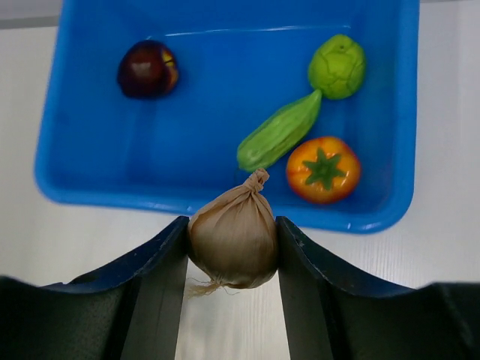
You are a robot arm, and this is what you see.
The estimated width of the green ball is 0.07 m.
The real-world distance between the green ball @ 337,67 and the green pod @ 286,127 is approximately 0.09 m.
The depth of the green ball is 0.33 m.
